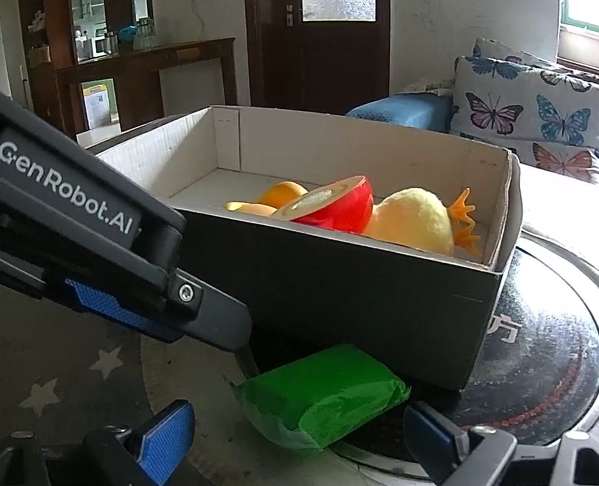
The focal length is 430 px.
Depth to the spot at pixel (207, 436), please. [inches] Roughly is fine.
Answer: It's about 6 in away.
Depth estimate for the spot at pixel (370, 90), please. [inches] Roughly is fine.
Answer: About 84 in.
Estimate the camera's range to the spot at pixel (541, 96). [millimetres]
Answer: Maybe 1245 mm.
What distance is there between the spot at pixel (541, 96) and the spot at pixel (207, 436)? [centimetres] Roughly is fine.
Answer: Around 151 cm.
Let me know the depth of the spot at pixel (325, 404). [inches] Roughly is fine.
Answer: Estimated at 6 in.
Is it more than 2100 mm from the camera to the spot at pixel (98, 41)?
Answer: yes
